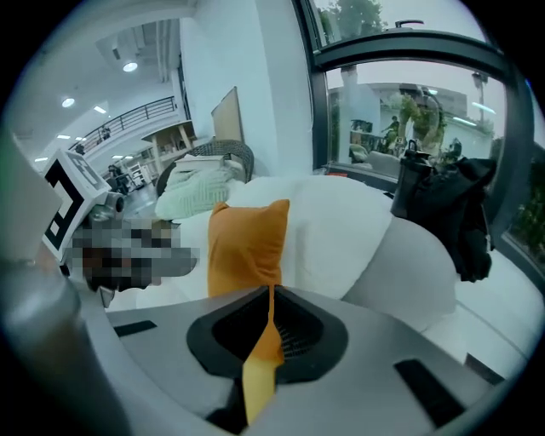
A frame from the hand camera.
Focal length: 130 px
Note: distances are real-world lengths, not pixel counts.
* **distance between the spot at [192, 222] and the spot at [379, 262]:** 506 millimetres
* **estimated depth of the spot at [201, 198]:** 405 millimetres
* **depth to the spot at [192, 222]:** 360 millimetres
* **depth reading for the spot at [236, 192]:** 383 millimetres
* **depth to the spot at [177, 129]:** 1139 millimetres
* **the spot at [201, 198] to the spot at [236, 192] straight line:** 135 millimetres
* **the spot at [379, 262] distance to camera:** 227 millimetres
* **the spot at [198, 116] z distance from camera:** 1394 millimetres
